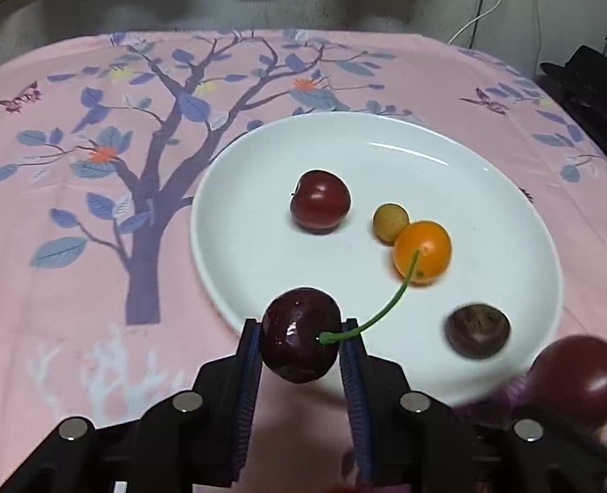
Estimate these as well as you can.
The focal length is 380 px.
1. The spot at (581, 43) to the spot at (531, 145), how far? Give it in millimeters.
1075 millimeters
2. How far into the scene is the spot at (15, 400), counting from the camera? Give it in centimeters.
15.5 centimeters
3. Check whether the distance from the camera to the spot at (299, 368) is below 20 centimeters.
Yes
